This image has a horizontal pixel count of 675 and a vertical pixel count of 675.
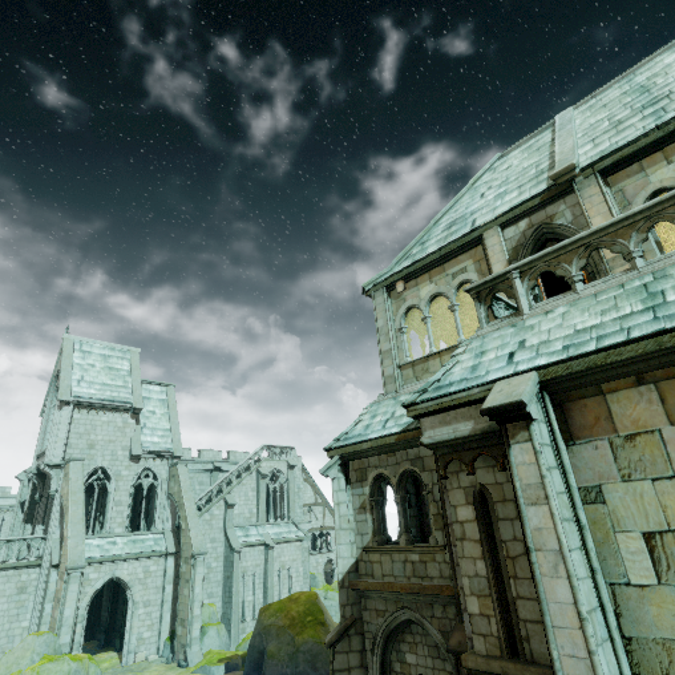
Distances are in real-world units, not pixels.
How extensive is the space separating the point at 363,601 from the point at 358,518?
6.52ft

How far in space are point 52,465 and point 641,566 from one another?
31.3 m

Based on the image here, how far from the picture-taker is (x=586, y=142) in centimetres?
1189

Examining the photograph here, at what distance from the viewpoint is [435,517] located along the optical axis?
1053cm

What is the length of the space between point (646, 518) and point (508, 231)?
26.6 feet

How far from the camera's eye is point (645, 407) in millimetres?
6097

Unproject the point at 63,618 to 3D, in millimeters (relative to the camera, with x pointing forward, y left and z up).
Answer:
(21690, 13658, -13951)

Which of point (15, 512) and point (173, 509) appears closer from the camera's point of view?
point (173, 509)

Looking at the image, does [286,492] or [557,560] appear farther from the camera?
[286,492]

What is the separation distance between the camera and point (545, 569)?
593 cm

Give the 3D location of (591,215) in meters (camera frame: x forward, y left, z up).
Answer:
(10.21, -6.17, 2.96)

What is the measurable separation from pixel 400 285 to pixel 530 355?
744cm

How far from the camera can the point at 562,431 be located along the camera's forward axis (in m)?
6.82

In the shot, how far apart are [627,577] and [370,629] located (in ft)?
24.6

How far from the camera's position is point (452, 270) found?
13065mm

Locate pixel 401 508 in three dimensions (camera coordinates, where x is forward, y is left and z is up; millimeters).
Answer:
(11387, -1702, -4484)

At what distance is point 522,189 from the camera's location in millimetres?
12929

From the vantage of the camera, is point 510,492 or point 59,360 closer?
point 510,492

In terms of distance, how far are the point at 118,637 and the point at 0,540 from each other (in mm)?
11042

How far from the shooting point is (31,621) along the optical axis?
966 inches

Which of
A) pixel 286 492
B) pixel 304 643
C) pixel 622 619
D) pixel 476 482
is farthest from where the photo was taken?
pixel 286 492

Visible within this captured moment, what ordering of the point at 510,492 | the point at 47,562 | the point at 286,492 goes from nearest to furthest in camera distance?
the point at 510,492, the point at 47,562, the point at 286,492

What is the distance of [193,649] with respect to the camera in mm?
25257
